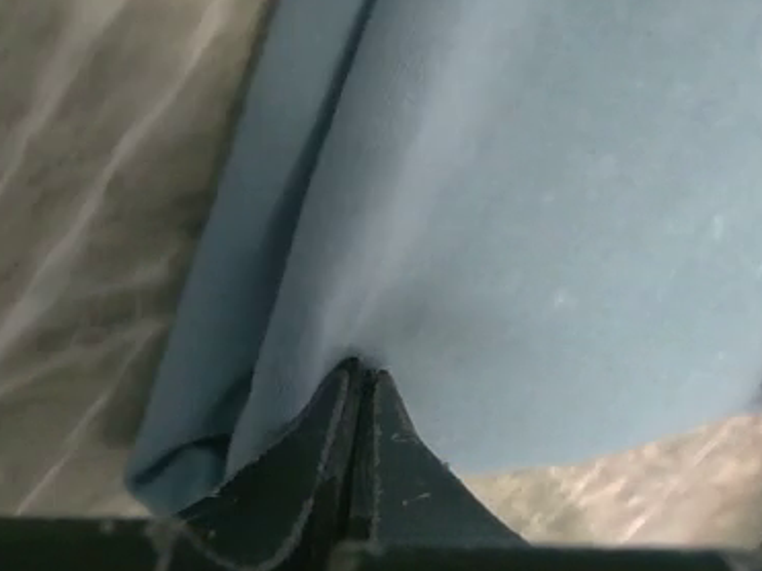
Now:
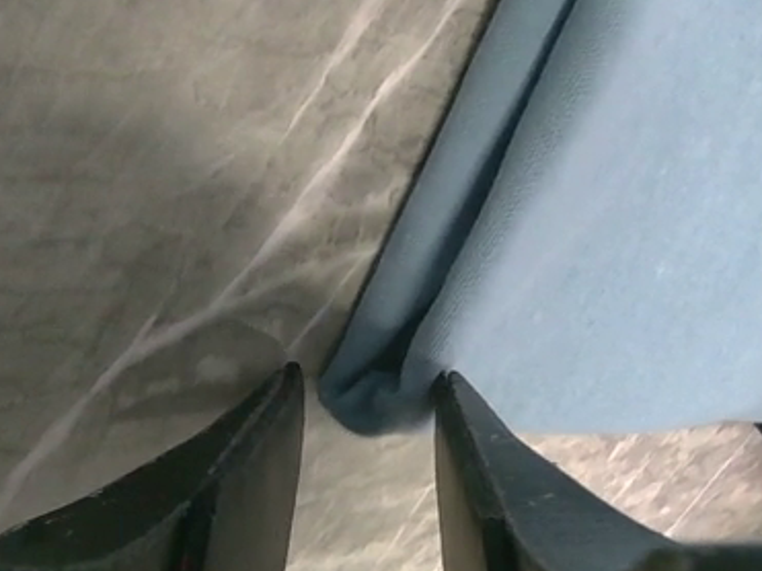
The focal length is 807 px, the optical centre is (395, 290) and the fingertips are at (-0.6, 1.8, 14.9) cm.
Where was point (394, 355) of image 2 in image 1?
[216, 430]
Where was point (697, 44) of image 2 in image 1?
[573, 50]
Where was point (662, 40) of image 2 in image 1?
[510, 50]
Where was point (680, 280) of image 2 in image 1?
[589, 309]
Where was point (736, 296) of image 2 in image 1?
[671, 319]
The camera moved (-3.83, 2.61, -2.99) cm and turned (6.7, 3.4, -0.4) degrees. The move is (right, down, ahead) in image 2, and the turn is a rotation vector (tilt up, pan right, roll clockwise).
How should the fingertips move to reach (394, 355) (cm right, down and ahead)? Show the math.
Same point in image 1: (216, 430)
Lens distortion: small
Without the rotation = (216, 430) rotated by (-6.7, -3.4, 0.4) degrees = (158, 531)
Shift in x = 158 - 394 = -236 px
Pixels from centre = 158 - 395 = -237 px
Depth = (focal length * move right - pixels from centre * move ahead) / shift = (807 * (-3.83) - (-237) * (-2.99)) / (-236) = (-3090.81 - 708.63) / (-236) = -3799.44 / (-236) = 16.1 cm
Right of the camera = (x - centre x) * depth / focal length = (394 - 395) * 16.1 / 807 = 0.0 cm
Down from the camera = (y - centre y) * depth / focal length = (355 - 290) * 16.1 / 807 = 1.3 cm
Offset = (right, down, depth) - fingertips = (0.0, 1.3, 16.1) - (-0.6, 1.8, 14.9) = (0.6, -0.5, 1.2) cm
Would closing now pinch that exact spot? maybe
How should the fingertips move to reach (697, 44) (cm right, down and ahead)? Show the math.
Same point in image 1: (573, 50)
Lens distortion: small
Without the rotation = (573, 50) rotated by (-6.7, -3.4, 0.4) degrees = (521, 153)
Shift in x = 521 - 697 = -176 px
Pixels from centre = 521 - 395 = 126 px
Depth = (focal length * move right - pixels from centre * move ahead) / shift = (807 * (-3.83) - 126 * (-2.99)) / (-176) = (-3090.81 - (-376.74)) / (-176) = -2714.07 / (-176) = 15.4 cm
Right of the camera = (x - centre x) * depth / focal length = (697 - 395) * 15.4 / 807 = 5.8 cm
Down from the camera = (y - centre y) * depth / focal length = (44 - 290) * 15.4 / 807 = -4.7 cm
Offset = (right, down, depth) - fingertips = (5.8, -4.7, 15.4) - (-0.6, 1.8, 14.9) = (6.4, -6.5, 0.5) cm
Would closing now pinch that exact spot? no
